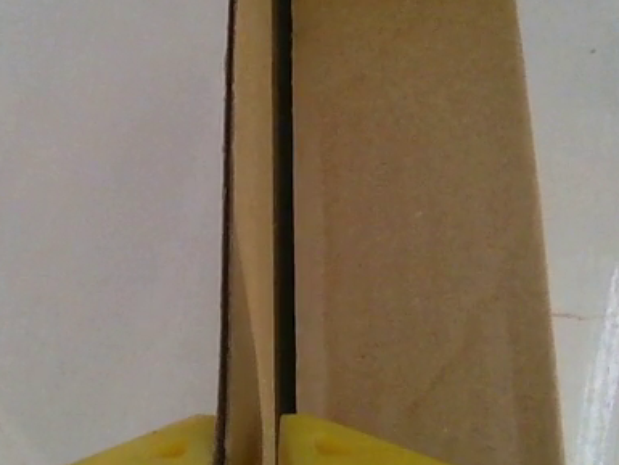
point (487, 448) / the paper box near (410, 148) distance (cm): 6
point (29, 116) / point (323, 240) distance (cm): 23
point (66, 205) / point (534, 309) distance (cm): 23
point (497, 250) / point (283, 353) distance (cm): 5
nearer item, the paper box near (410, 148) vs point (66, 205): paper box near (410, 148)
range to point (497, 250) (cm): 13
